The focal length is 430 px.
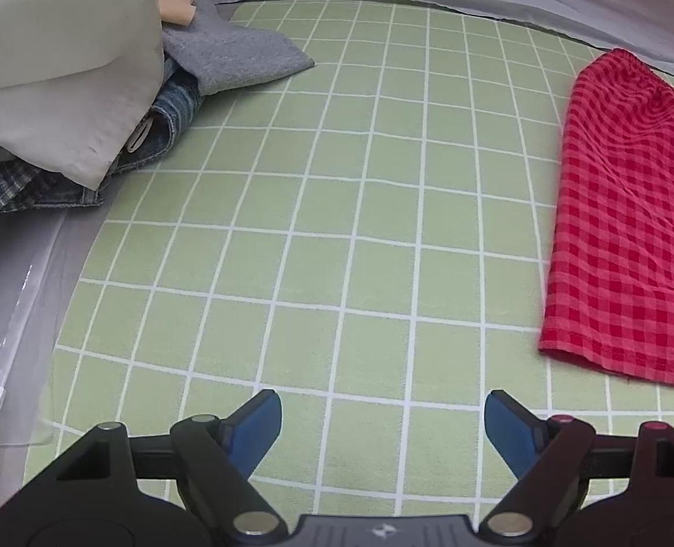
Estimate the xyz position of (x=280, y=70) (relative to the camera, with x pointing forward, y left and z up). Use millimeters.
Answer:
(331, 51, 171)

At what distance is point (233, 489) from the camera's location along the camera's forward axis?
0.069 m

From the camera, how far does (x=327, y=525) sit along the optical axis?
0.191 ft

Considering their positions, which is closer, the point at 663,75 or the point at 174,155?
the point at 174,155

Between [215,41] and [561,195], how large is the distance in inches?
11.08

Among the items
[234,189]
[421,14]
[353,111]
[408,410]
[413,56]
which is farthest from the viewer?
[421,14]

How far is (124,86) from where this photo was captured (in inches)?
9.96

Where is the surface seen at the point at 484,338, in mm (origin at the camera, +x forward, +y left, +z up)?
(220, -80, -35)

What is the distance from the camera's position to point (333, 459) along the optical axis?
0.631ft

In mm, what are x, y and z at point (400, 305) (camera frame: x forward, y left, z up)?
(232, -35, -17)

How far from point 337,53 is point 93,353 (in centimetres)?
32.0

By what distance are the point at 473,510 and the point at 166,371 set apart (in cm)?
17.5

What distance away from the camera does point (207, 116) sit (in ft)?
1.052

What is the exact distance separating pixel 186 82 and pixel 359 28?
0.193 metres

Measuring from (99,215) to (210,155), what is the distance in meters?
0.093

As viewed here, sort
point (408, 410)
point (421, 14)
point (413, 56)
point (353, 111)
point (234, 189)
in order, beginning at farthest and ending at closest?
point (421, 14) → point (413, 56) → point (353, 111) → point (234, 189) → point (408, 410)

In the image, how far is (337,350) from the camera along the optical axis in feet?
0.722

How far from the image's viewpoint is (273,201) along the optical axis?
10.72 inches

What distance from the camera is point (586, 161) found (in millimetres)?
261

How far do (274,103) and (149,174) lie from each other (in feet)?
0.370

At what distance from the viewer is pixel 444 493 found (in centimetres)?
18.1

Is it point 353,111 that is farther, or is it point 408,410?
point 353,111

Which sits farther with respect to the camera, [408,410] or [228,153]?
[228,153]
